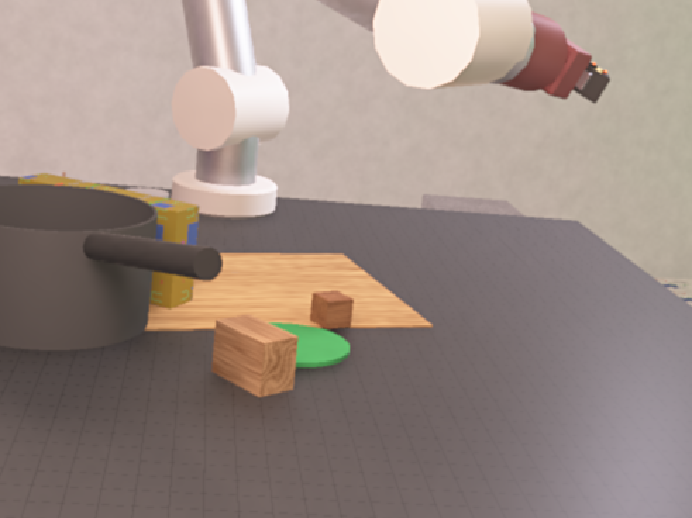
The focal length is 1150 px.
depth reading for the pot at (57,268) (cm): 85.8
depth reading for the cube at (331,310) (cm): 99.4
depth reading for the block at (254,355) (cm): 83.3
